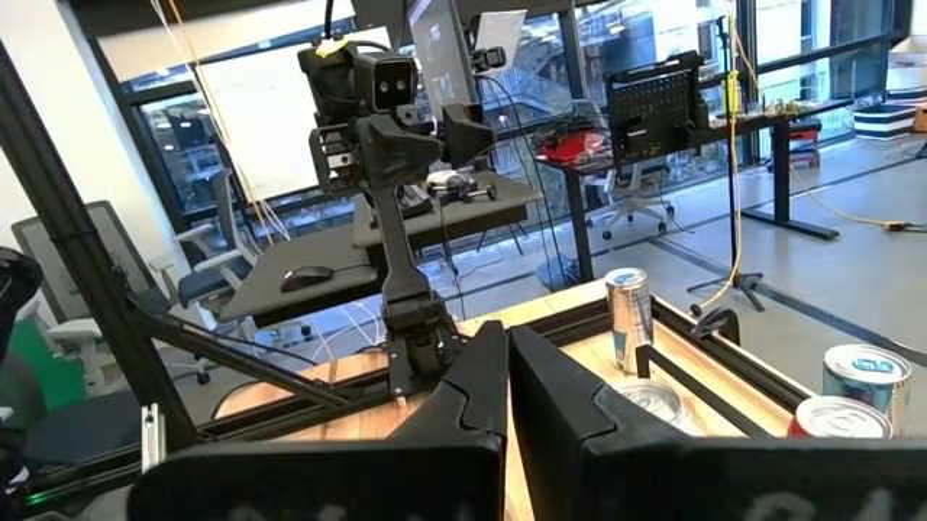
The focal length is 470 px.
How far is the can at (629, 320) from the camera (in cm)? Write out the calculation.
True span ≈ 4.9 cm
Endpoints: (612, 323), (651, 318)
Span in the image = sqrt((651 - 612)^2 + (323 - 318)^2) = 39 px
Distance = focal length * true span / span in the image = 470 * 4.9 / 39 = 59.1 cm
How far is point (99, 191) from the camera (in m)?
3.00
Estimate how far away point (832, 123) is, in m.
4.28
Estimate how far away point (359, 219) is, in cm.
124.6
